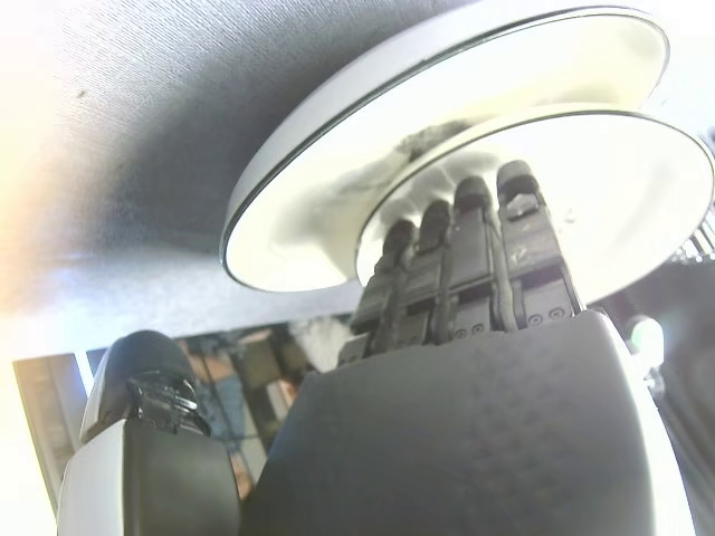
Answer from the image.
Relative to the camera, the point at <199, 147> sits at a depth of 12 cm.
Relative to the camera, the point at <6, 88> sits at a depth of 8 cm.
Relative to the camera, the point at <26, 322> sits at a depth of 18 cm.
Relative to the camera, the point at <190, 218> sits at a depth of 15 cm.
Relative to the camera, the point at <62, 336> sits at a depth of 21 cm.
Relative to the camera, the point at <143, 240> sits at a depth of 15 cm.
